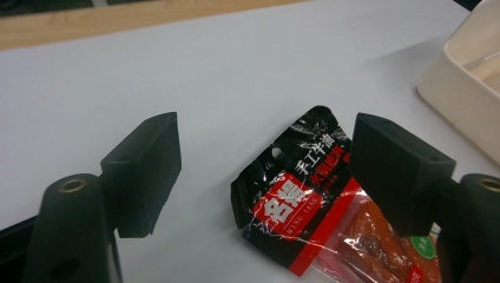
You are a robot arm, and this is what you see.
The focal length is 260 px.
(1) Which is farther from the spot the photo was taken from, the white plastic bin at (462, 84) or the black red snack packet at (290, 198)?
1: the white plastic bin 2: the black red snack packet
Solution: 1
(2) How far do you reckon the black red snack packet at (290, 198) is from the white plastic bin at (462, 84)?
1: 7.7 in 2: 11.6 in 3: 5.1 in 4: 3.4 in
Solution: 1
